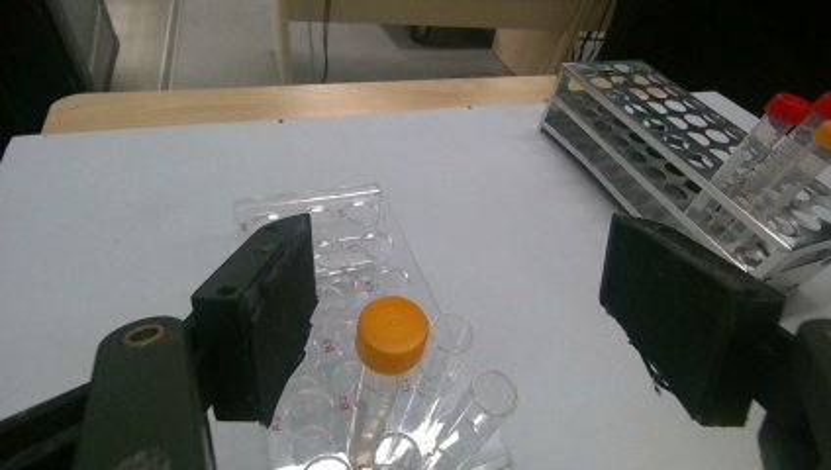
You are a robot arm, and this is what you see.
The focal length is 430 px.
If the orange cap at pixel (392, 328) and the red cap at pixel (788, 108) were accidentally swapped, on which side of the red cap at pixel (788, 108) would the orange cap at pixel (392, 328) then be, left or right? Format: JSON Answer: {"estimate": "right"}
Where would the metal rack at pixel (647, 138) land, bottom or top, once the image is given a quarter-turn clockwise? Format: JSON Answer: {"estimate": "bottom"}
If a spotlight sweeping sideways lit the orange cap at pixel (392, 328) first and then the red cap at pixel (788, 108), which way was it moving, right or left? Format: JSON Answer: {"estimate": "right"}
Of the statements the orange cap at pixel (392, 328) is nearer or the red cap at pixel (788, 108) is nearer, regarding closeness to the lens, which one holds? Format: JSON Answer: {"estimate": "the orange cap is nearer"}
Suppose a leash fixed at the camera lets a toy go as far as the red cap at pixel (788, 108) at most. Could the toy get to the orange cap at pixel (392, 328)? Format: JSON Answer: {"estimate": "yes"}
